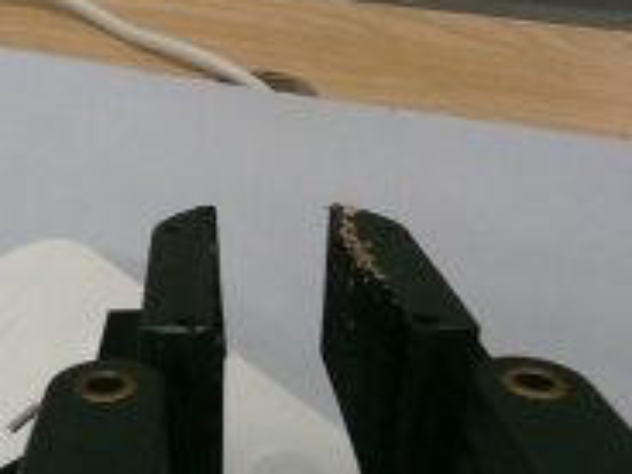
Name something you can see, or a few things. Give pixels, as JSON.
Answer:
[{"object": "white power strip", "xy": [46, 362]}]

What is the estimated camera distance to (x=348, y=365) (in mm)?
94

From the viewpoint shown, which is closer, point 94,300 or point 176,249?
point 176,249

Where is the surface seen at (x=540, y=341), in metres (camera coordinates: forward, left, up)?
(0.199, -0.056, -0.027)

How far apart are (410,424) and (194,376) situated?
24 millimetres

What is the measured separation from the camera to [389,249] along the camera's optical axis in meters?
0.10

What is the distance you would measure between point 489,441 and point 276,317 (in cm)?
13.1

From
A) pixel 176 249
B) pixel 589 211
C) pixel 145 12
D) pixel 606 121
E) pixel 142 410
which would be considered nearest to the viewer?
pixel 142 410

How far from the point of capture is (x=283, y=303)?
204 mm

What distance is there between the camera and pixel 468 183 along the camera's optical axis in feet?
0.79

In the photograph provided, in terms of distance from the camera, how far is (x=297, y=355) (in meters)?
0.19

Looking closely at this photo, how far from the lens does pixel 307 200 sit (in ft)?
0.76

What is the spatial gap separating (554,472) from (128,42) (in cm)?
29.6

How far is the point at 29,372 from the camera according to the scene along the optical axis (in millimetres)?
147

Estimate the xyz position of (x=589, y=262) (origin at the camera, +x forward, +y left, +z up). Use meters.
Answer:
(0.218, -0.074, -0.007)

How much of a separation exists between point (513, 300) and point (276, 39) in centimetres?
17.4

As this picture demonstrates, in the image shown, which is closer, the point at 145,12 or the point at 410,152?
the point at 410,152

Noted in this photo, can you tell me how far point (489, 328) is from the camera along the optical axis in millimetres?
200
